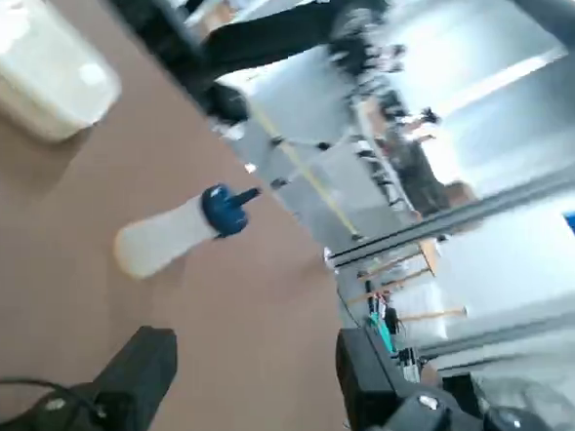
Operator: Can you tell how far the bottle at (172, 235) is from the camera? Use centimetres.
Robot: about 42 cm
Operator: distance from camera to the point at (162, 73)? Use centimetres.
Robot: about 69 cm
Operator: How much more depth does the point at (433, 132) have than the point at (342, 189)? Use centimetres.
Robot: about 269 cm
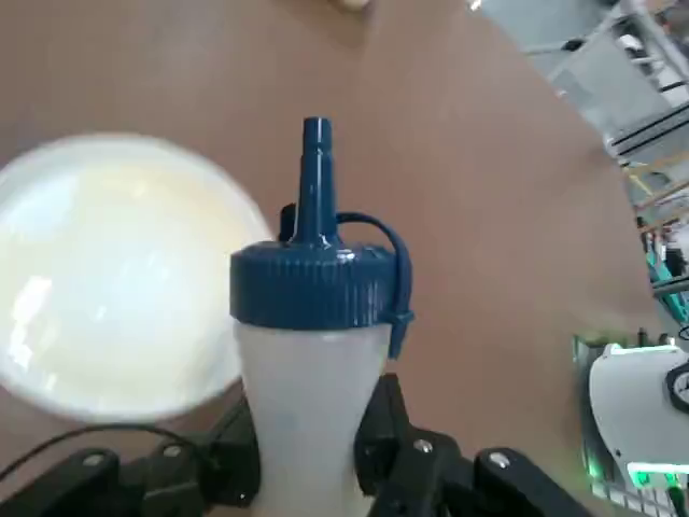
Operator: Can you tell how far the point at (314, 289) is from the camera? Use centimetres.
Robot: about 10 cm
Operator: distance from camera to the plate at (114, 280)? Use centimetres.
Robot: about 26 cm
Operator: How much more depth does the point at (148, 95) have than the point at (371, 466)? Use centimetres.
Robot: about 21 cm
